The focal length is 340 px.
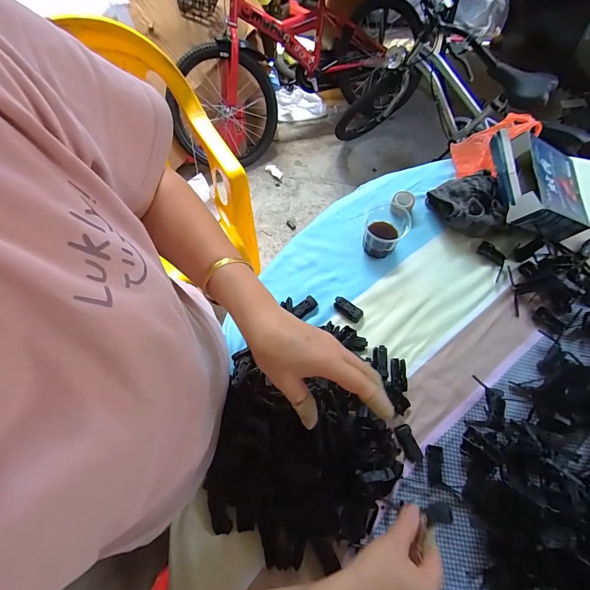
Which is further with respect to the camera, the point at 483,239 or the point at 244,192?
the point at 244,192

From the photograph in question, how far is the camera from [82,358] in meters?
0.182

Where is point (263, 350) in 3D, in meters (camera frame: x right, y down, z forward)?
(-0.027, 0.047, 0.288)

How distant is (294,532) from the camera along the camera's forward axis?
0.422 metres

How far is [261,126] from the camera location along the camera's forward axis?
1.706 metres

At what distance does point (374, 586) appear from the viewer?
292mm

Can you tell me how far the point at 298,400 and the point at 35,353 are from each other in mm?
198

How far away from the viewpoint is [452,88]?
140.3 cm

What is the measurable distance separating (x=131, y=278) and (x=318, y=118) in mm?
1985

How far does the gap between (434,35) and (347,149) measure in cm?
65.1

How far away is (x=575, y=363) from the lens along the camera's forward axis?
1.619 ft

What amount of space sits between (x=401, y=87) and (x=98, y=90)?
154.9cm

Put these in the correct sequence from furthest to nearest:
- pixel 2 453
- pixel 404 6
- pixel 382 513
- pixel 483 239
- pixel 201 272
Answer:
pixel 404 6, pixel 483 239, pixel 382 513, pixel 201 272, pixel 2 453

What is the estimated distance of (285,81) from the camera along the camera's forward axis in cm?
184.0

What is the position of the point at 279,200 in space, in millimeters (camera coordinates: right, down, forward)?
(-77, -469, 1678)

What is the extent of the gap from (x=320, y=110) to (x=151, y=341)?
6.635 feet

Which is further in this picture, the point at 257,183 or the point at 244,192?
the point at 257,183

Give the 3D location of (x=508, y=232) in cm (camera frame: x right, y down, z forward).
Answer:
(35.9, -10.5, 56.7)

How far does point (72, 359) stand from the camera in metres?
0.179

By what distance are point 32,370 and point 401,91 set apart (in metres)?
1.721

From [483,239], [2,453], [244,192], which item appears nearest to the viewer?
[2,453]

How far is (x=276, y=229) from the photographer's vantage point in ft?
5.196

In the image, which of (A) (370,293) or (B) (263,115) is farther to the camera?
(B) (263,115)
